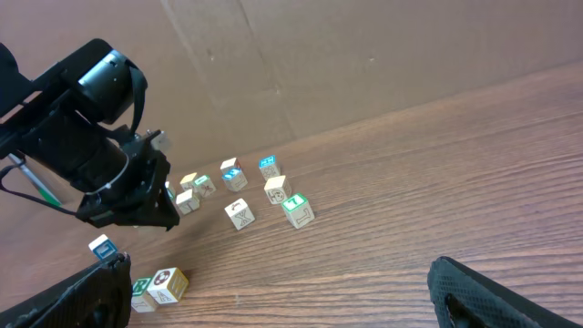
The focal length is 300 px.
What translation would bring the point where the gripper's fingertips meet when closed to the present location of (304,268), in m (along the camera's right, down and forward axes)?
(0.018, 0.084, 0.237)

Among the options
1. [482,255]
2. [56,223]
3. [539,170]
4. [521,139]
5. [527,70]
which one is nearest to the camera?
[482,255]

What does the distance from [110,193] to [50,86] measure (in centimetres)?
11.4

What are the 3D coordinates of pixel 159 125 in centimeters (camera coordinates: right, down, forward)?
(-30.4, -8.9, 69.4)

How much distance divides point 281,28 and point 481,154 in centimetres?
38.6

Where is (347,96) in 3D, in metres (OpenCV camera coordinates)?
(0.115, -0.131, 0.580)

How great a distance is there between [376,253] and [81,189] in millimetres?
311

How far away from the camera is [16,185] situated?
0.913m

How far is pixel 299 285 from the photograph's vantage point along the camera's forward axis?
314 millimetres

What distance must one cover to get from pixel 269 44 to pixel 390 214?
384 millimetres

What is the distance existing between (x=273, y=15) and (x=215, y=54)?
139mm

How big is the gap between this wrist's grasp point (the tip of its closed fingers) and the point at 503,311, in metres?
0.056

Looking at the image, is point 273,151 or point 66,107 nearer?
point 66,107

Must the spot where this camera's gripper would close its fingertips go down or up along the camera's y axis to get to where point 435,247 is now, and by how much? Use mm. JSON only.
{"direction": "down", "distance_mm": 49}

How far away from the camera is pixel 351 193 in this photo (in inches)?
16.30

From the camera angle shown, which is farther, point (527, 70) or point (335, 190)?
point (527, 70)

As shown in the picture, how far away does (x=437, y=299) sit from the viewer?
0.297 ft

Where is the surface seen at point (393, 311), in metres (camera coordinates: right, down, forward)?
(0.090, 0.128, 0.254)

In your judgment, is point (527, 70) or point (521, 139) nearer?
point (521, 139)

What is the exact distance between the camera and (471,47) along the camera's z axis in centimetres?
50.2

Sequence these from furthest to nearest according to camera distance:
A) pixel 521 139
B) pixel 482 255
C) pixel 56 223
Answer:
pixel 56 223 → pixel 521 139 → pixel 482 255

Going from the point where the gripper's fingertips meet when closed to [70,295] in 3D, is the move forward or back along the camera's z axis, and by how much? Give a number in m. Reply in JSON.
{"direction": "back", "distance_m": 0.026}

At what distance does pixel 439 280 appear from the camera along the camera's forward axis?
0.090 m

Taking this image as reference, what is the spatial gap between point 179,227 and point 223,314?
0.233 metres

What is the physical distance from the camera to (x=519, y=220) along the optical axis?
0.925ft

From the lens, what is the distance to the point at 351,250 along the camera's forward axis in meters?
0.329

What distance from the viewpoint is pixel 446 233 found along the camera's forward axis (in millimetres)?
300
